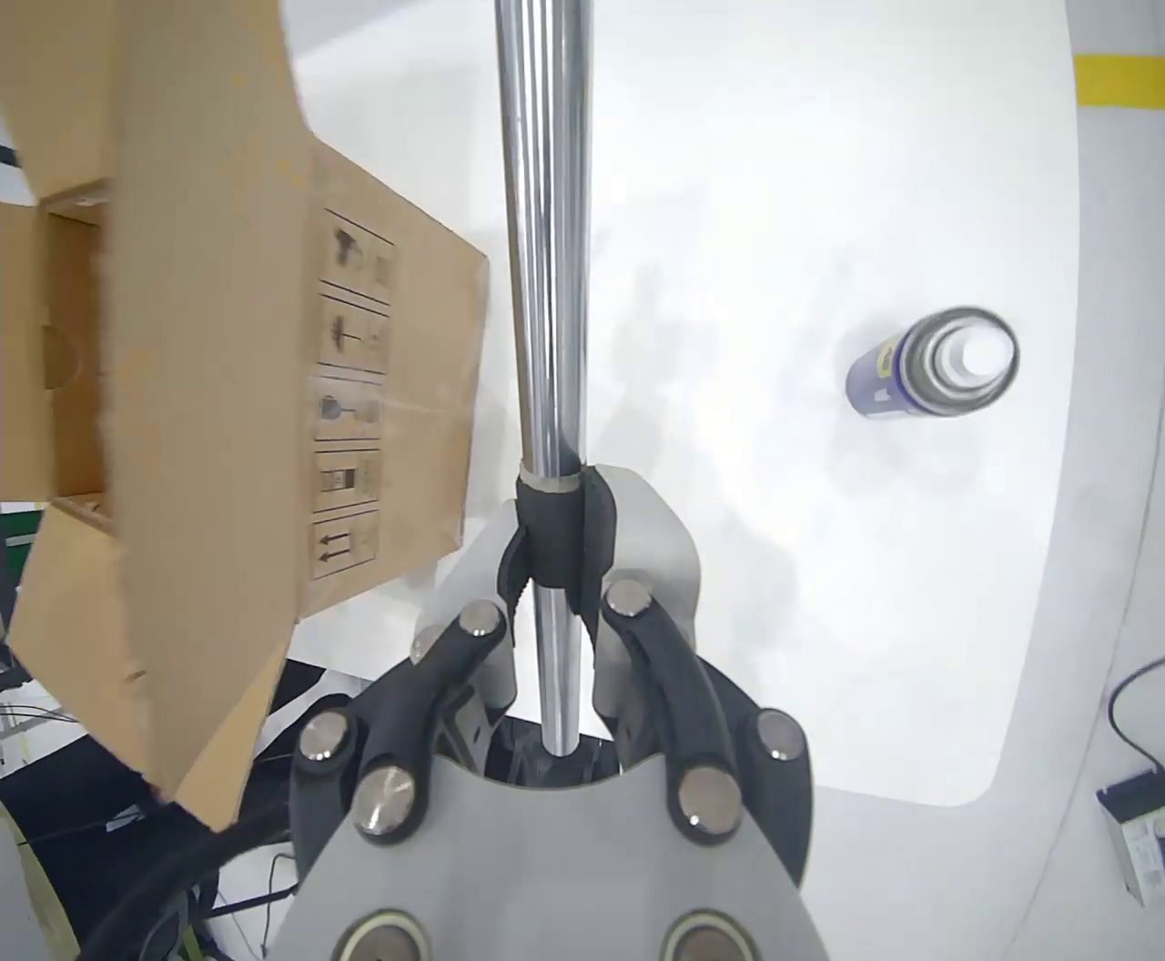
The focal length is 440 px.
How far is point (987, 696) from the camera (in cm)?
26.0
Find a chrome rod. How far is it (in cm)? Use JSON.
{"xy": [540, 273], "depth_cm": 8.3}
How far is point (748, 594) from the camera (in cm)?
30.7
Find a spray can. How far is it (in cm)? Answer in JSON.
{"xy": [928, 363], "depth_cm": 17.1}
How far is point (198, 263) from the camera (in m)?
0.126
